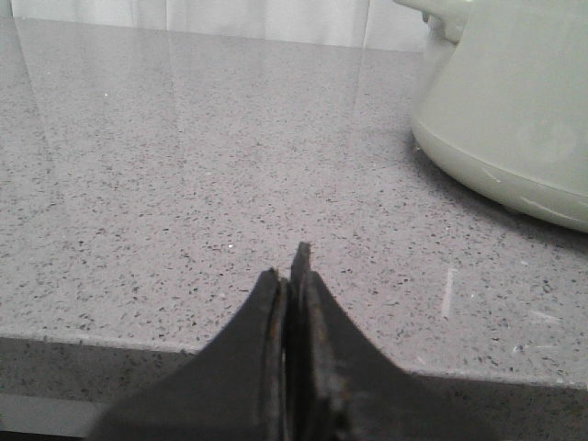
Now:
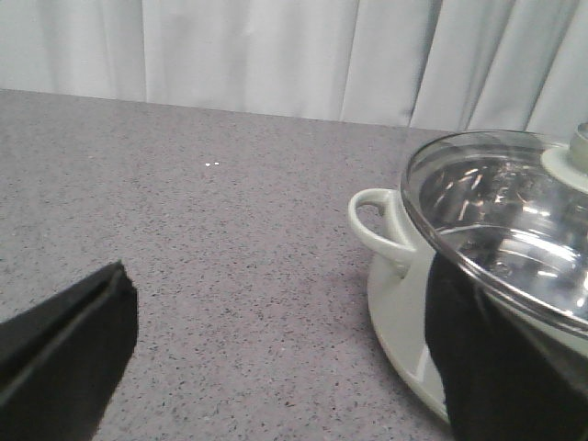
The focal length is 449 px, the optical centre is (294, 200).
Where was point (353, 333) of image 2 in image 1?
[392, 164]
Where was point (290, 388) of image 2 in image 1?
[328, 193]
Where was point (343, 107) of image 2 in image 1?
[366, 33]
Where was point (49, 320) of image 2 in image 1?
on the gripper
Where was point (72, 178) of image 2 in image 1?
[92, 66]
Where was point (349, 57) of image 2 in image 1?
out of view
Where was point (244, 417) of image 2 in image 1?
[280, 207]
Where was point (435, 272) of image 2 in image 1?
on the gripper
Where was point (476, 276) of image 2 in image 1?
out of view
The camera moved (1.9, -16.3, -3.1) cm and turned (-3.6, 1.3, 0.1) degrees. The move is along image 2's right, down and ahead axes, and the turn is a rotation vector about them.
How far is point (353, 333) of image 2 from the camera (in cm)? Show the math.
Match in image 1: (392, 164)
Lens distortion: small
With the camera's turn undone = (392, 164) rotated by (3.6, -1.3, -0.1) degrees = (382, 135)
Disparity in y = 135 - 333 = -198 px
Pixels from centre = 135 - 200 = -65 px
Depth = (focal length * move down - pixels from centre * move ahead) / disparity = (449 * (-16.3) - (-65) * (-3.1)) / (-198) = (-7318.7 - 201.5) / (-198) = -7520.2 / (-198) = 38.0 cm
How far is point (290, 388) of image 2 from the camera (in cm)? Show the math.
Match in image 1: (328, 193)
Lens distortion: small
With the camera's turn undone = (328, 193) rotated by (3.6, -1.3, -0.1) degrees = (318, 165)
Disparity in y = 165 - 388 = -223 px
Pixels from centre = 165 - 200 = -35 px
Depth = (focal length * move down - pixels from centre * move ahead) / disparity = (449 * (-16.3) - (-35) * (-3.1)) / (-223) = (-7318.7 - 108.5) / (-223) = -7427.2 / (-223) = 33.3 cm
